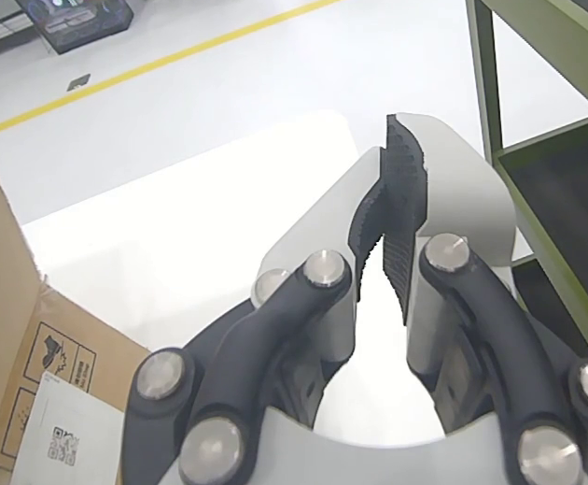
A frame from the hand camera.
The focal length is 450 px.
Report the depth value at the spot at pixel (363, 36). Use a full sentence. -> The camera is separated from the spot at pixel (363, 36) by 1671 mm.
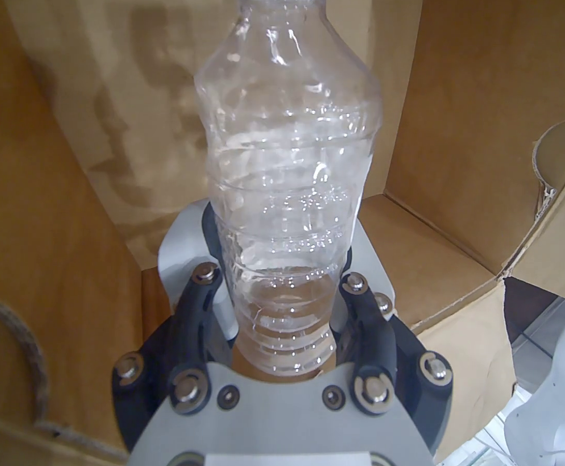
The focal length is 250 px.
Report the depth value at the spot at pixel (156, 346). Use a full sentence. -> The camera is separated from the spot at pixel (156, 346) by 78 mm.
